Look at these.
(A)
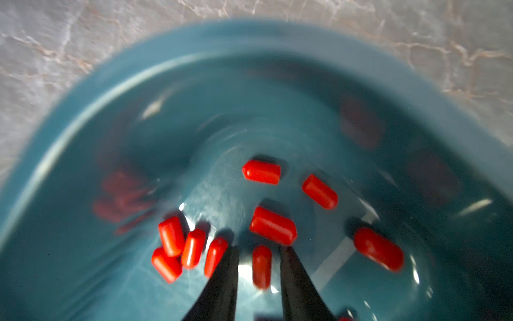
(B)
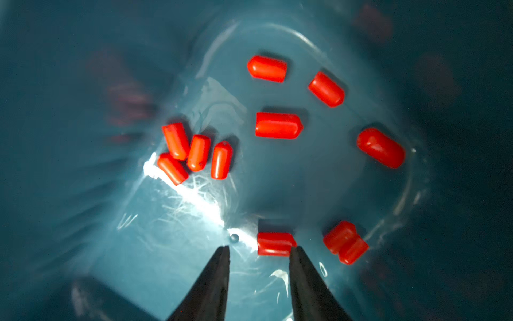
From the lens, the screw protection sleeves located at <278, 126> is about 3.6 inches away.
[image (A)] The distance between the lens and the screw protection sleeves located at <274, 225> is 3.6 inches.
